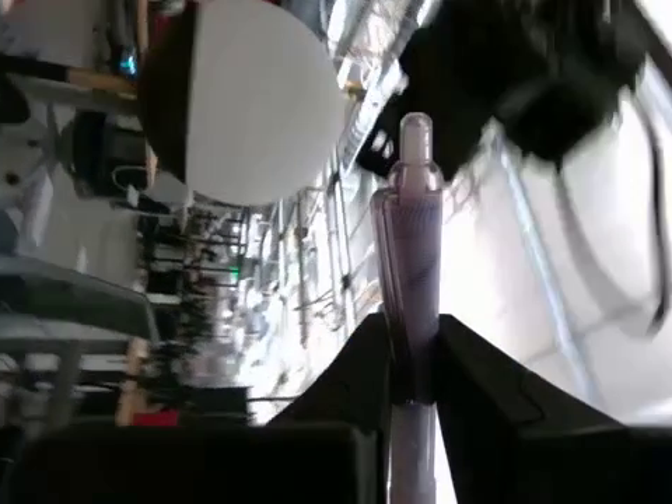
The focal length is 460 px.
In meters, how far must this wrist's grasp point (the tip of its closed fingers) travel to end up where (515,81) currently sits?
0.15

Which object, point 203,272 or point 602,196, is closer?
point 602,196

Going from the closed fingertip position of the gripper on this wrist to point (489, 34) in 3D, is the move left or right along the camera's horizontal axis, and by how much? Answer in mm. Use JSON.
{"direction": "right", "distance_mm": 52}

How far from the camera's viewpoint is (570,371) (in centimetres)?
258.8

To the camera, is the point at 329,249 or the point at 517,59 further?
the point at 329,249

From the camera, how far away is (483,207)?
3.45m

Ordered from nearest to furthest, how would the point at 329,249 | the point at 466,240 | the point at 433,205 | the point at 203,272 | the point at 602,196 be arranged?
1. the point at 433,205
2. the point at 602,196
3. the point at 466,240
4. the point at 329,249
5. the point at 203,272

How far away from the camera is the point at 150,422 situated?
7.576 feet

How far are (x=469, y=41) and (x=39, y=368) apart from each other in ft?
9.98

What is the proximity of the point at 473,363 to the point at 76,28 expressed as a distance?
423.0 cm

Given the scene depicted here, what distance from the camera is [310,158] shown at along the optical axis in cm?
46.7

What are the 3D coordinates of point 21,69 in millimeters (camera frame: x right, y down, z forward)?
(-272, -158, 406)

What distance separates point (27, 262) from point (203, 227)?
4.54 meters

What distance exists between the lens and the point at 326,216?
201.01 inches

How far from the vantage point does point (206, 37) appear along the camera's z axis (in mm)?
376

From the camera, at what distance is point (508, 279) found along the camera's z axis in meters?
3.15

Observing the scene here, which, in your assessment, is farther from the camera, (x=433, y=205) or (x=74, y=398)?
(x=74, y=398)

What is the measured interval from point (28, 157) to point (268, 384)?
11.154 ft

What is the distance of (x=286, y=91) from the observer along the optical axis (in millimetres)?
410

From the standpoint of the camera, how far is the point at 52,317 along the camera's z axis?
1.54 m

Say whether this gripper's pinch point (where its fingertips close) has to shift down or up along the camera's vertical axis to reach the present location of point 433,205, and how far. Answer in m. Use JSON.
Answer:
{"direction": "up", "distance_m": 0.028}

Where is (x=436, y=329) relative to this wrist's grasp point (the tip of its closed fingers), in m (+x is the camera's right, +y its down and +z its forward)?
(0.003, -0.003, -0.017)

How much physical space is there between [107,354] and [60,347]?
22.5cm

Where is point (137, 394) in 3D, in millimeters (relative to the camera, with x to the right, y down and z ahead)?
(-1058, 764, 2471)

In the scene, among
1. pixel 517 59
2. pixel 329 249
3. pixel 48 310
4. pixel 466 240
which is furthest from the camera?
pixel 329 249

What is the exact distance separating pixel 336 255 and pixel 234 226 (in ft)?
5.08

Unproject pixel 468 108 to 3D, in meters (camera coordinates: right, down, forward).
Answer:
(0.063, -0.068, 0.209)
